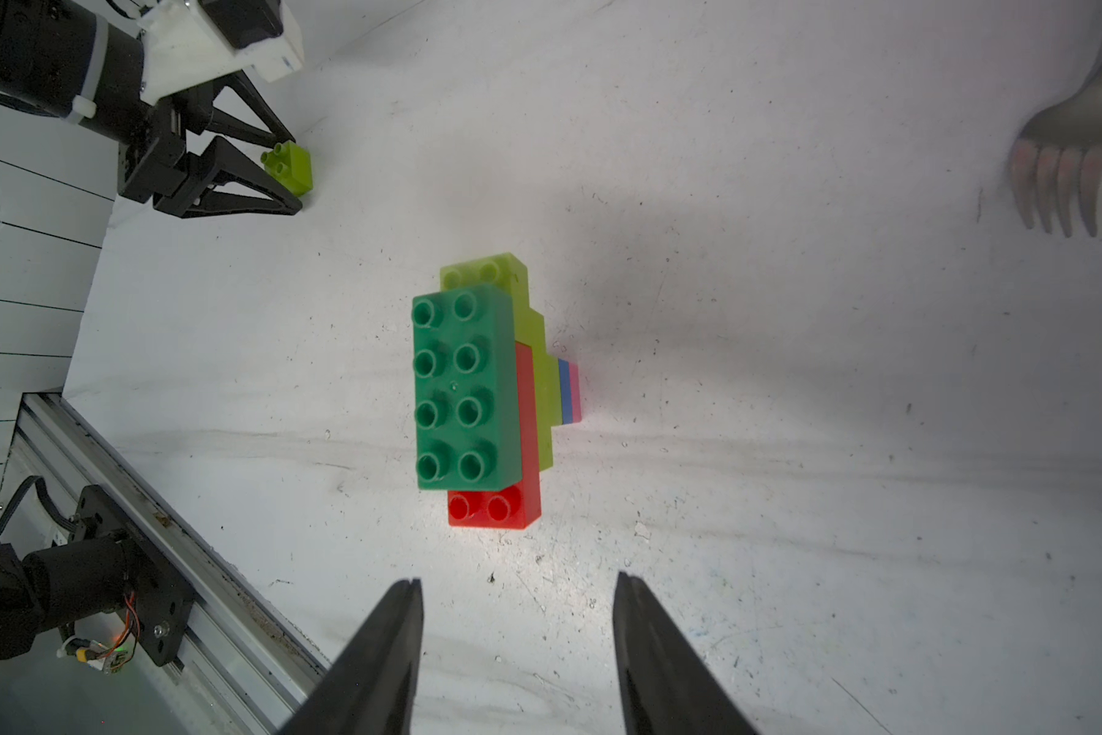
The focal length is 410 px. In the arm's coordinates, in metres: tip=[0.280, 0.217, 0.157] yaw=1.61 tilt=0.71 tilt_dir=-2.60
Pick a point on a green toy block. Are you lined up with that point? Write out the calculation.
Green toy block: pixel (464, 388)
Going straight down, the gripper lands at: (616, 504)
Error right in the image ≈ -0.030 m
Error up in the image ≈ 0.050 m
Image right, in the arm's axes = (cos(yaw), sin(yaw)) = (cos(1.61), sin(1.61)) = (-0.039, 0.999)
Image up, in the arm's axes = (-sin(yaw), cos(yaw)) = (-0.999, -0.039)
Move = error right * image right + error up * image up = -0.030 * (-0.039, 0.999) + 0.050 * (-0.999, -0.039) = (-0.049, -0.032) m
Goal = tip + move = (0.280, 0.217) + (-0.049, -0.032) = (0.231, 0.185) m
Distance to move = sqrt((-0.049)^2 + (-0.032)^2) = 0.059 m
Lined up (within 0.02 m)? 0.059 >= 0.02, so no
